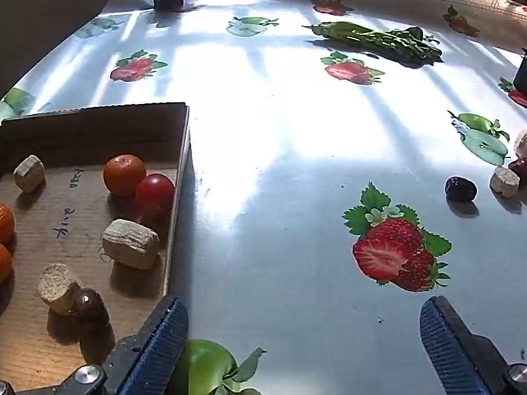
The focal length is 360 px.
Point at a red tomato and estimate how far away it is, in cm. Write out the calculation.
Location: (156, 190)
Endpoints: (146, 216), (162, 174)
Size in the image = √((162 − 146)² + (216 − 174)²) = 45 px
True size ≈ 3.0 cm
Distance from the camera = focal length × true size ÷ size in the image = 360 × 3.0 ÷ 45 = 24.0 cm
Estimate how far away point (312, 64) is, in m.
0.415
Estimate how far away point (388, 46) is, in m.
0.452
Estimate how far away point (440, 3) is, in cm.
60.1
